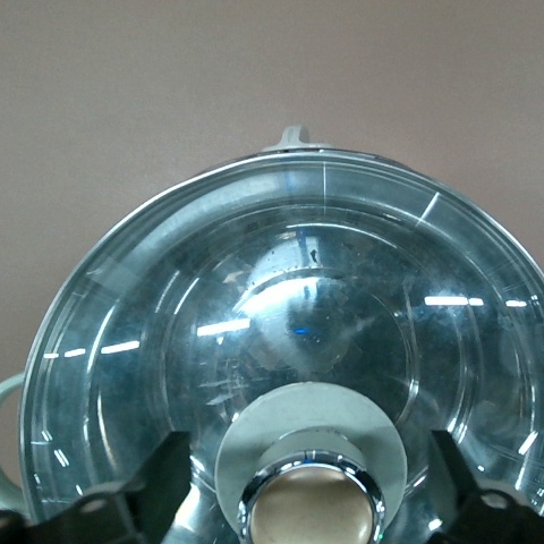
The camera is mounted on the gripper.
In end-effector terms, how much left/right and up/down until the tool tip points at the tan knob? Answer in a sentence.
For a straight-on approach to the tan knob, shift the end effector 2 millimetres to the right and 12 millimetres down.
